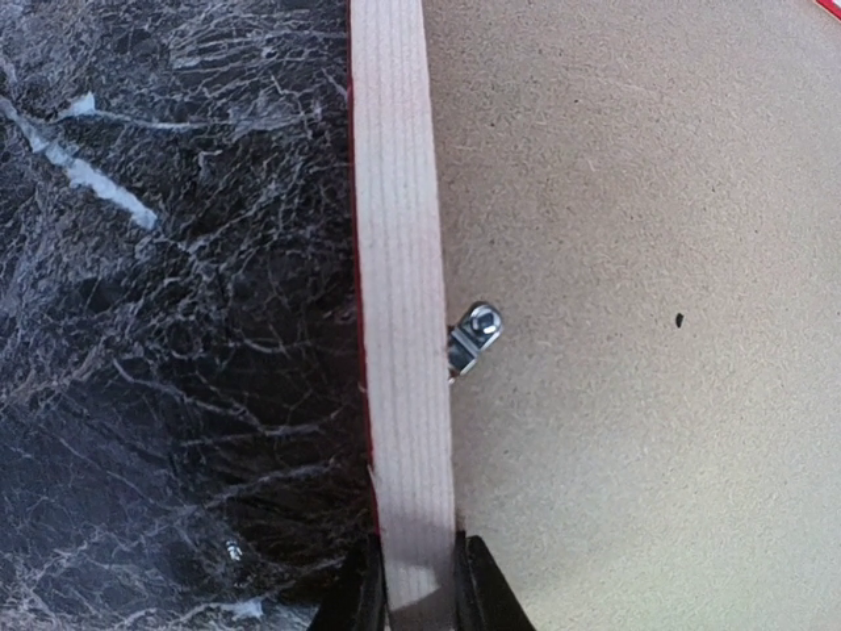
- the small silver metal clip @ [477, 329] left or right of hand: right
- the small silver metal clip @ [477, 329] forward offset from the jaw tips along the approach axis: 2.4 cm
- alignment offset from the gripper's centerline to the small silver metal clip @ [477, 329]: 1.2 cm to the right / 4.5 cm up
